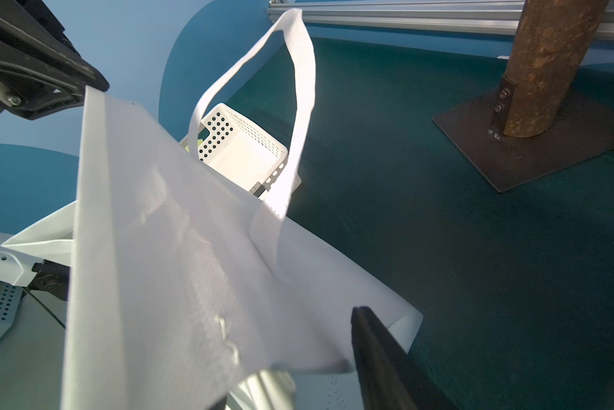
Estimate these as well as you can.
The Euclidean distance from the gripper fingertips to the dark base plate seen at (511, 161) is 34.3 cm.
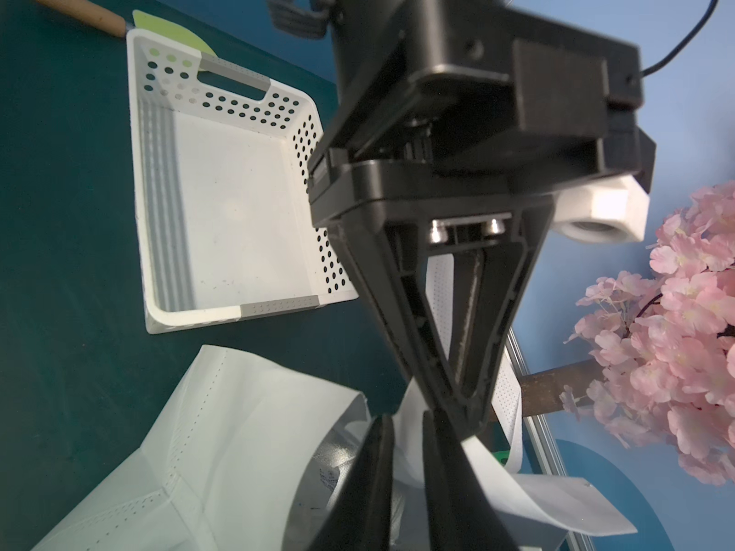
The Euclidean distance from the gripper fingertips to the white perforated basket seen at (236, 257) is 36.1 cm.
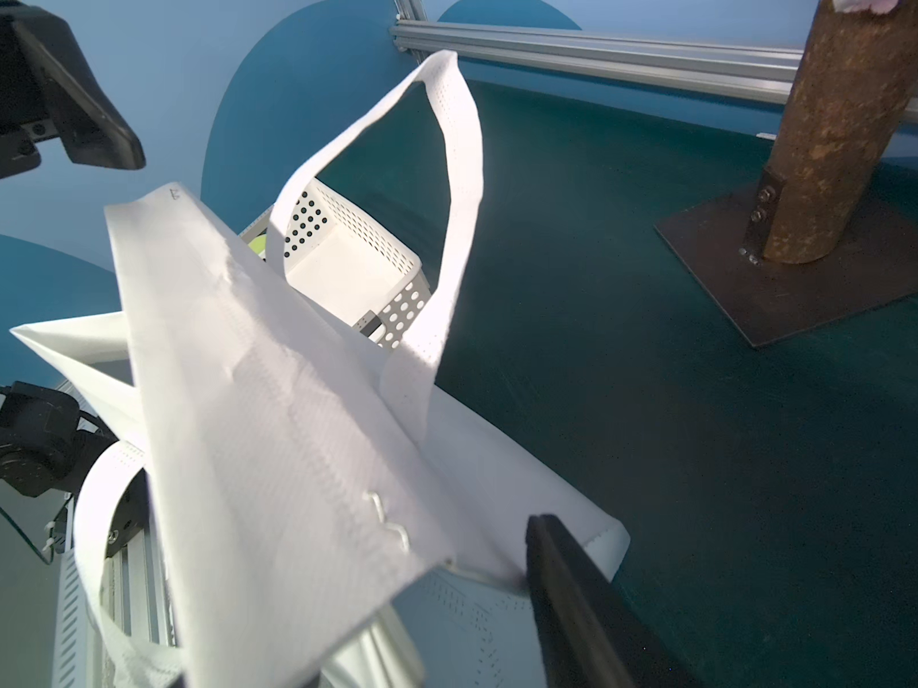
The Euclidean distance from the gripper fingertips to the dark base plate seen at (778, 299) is 35.4 cm.
